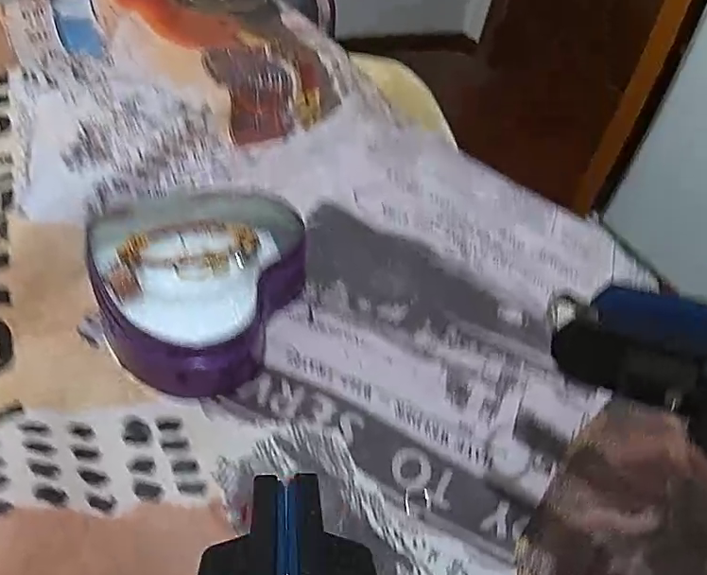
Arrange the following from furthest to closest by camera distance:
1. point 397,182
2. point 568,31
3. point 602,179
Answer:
point 568,31, point 602,179, point 397,182

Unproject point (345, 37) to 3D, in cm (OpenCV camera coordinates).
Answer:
(-1.0, -86.6, 188.5)

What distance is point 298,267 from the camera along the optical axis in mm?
263

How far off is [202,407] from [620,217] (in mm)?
1286

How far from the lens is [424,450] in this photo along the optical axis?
0.718ft

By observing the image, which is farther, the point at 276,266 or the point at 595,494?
the point at 276,266

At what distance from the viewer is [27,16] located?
1.967 ft

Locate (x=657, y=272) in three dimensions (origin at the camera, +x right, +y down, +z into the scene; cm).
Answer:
(71.9, -4.9, 124.2)

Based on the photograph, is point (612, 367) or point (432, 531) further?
point (432, 531)

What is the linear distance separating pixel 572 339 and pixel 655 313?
1.15 inches

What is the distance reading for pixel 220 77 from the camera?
1.604 ft

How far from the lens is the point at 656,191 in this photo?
3.855ft

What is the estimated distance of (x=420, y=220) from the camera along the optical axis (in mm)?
329

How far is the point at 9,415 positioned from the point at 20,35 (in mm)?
575

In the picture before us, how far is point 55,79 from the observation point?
0.379m

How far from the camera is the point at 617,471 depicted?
220 mm

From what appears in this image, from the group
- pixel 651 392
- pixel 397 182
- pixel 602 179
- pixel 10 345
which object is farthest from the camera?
pixel 602 179

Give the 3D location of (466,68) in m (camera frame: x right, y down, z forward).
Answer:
(0.452, -0.856, 2.137)

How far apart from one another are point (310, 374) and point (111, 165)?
165mm

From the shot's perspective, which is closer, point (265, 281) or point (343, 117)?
point (265, 281)

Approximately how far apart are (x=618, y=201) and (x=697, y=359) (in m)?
1.292

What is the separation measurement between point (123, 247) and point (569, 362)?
191mm

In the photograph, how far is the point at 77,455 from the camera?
0.186m
